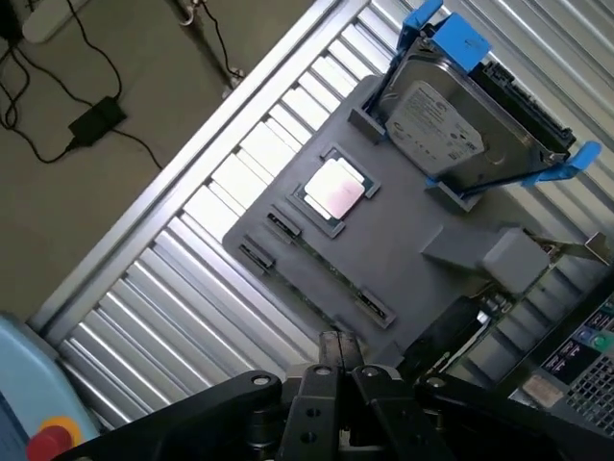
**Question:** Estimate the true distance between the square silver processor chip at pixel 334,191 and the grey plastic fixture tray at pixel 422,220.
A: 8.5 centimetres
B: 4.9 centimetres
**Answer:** A

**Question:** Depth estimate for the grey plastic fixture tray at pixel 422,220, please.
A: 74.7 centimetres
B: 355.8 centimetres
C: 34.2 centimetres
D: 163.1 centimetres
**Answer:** C

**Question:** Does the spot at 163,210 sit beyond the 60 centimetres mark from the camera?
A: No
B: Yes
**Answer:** A

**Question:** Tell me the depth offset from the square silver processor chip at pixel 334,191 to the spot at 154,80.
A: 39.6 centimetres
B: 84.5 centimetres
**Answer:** B

